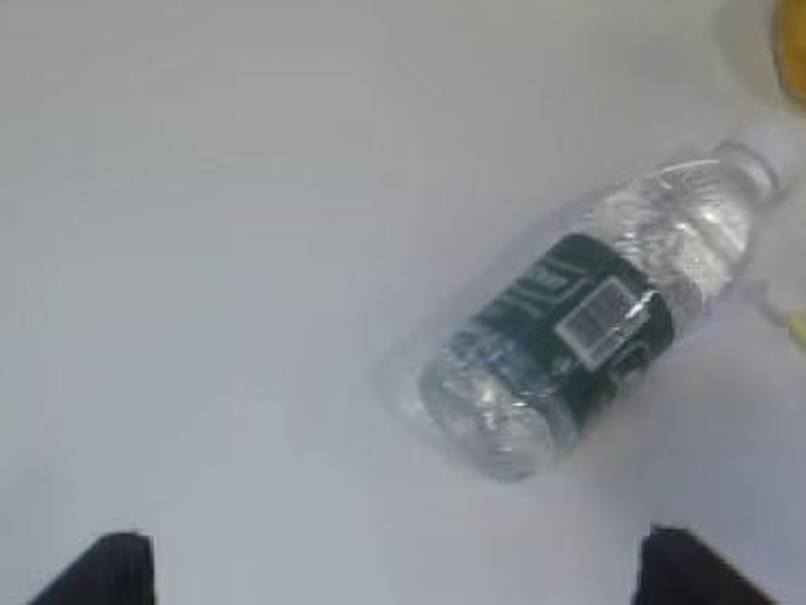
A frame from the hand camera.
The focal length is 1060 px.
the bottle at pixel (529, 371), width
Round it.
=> 6 centimetres
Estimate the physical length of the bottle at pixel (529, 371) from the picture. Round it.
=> 18 centimetres
